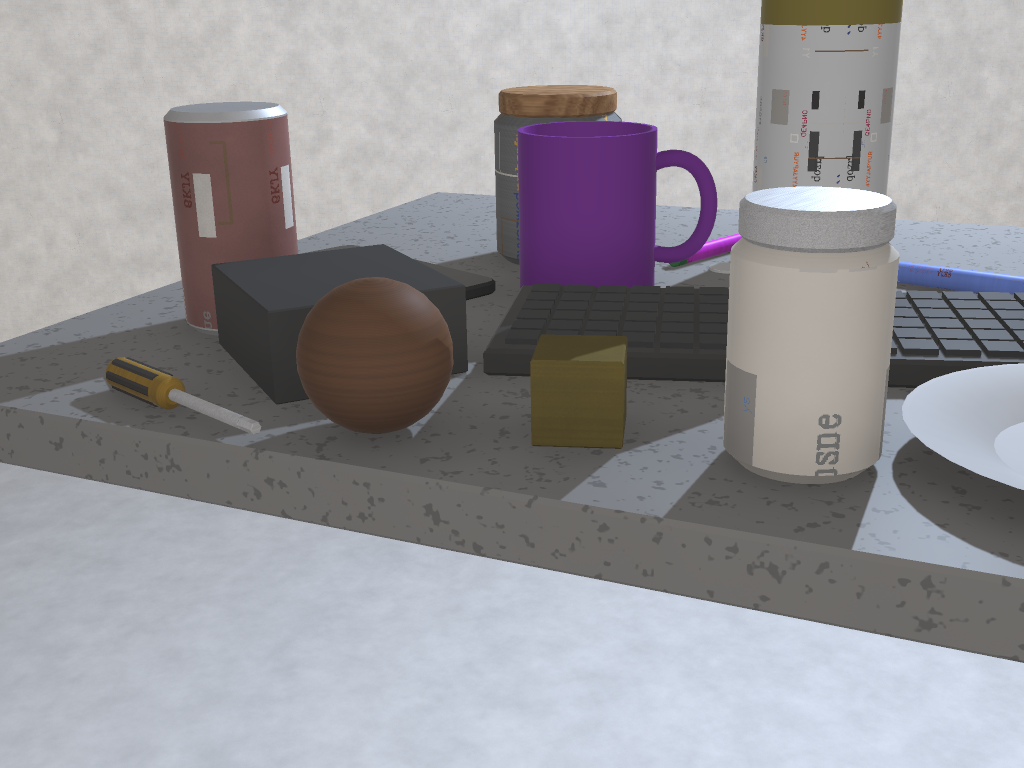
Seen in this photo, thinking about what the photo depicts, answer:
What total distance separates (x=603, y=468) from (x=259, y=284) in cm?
21.2

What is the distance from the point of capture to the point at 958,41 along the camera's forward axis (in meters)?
3.13

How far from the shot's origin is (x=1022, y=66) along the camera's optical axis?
10.365 feet

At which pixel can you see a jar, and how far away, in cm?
(810, 332), 42.2 cm

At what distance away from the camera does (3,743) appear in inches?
60.71

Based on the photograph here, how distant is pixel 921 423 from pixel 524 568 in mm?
1547

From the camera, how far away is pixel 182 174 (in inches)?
24.63

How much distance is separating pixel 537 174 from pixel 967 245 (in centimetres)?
34.5

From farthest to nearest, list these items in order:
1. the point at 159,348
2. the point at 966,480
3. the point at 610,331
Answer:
the point at 159,348 → the point at 610,331 → the point at 966,480

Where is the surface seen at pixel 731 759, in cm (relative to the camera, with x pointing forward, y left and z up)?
(148.2, -27.8, -47.5)

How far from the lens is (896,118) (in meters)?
3.18

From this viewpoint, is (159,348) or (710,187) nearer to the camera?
(159,348)

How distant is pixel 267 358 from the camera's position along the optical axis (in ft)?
1.78

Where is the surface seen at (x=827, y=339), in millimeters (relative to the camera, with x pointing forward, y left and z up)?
(422, -114, 16)

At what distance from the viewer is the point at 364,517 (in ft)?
1.56

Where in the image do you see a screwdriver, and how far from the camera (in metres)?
(167, 392), 0.532 metres

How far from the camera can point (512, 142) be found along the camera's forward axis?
2.531ft

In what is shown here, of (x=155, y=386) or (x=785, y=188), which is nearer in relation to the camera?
(x=785, y=188)

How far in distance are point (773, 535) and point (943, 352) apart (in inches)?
7.78
